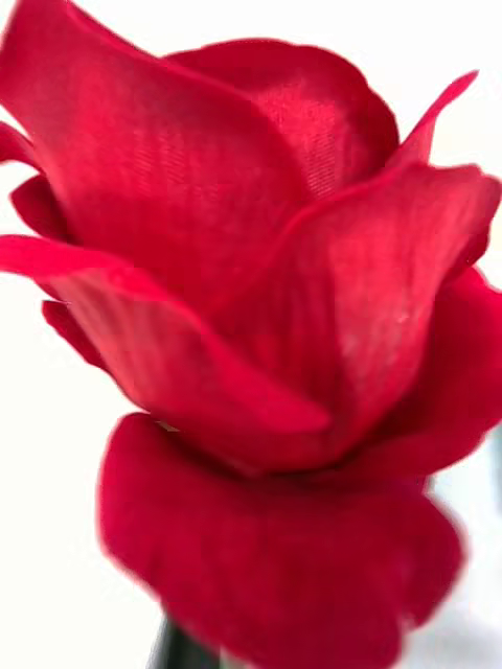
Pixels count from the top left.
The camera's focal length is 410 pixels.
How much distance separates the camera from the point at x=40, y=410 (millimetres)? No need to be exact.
Estimated at 106 millimetres.
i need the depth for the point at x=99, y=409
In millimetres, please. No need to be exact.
Estimated at 106 millimetres.
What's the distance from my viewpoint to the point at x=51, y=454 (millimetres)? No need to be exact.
Roughly 106 millimetres from the viewpoint.
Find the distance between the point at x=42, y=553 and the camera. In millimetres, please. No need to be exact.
Depth: 106 millimetres.
